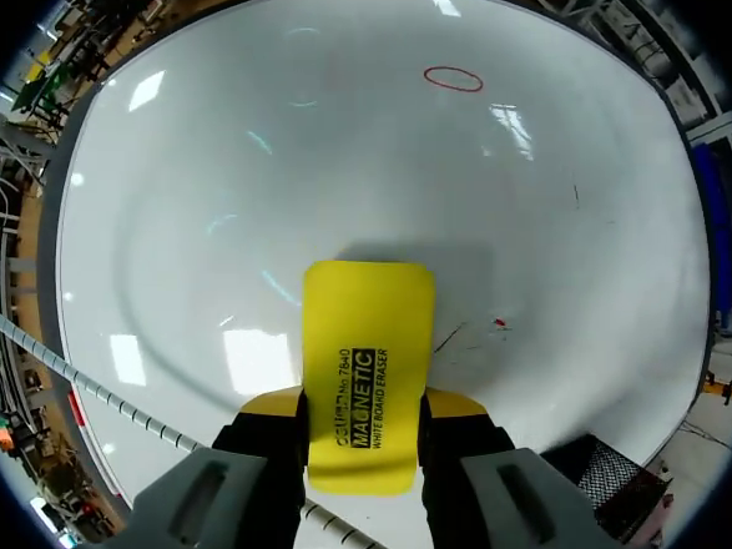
the point at (505, 157) z distance from camera (m): 0.124
depth of the point at (205, 316) (m): 0.119
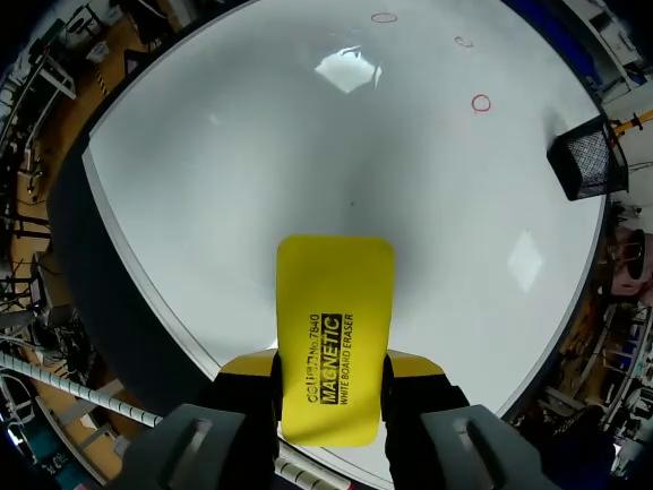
the point at (500, 100) z distance from camera (m): 0.179
depth of the point at (275, 172) (m): 0.167
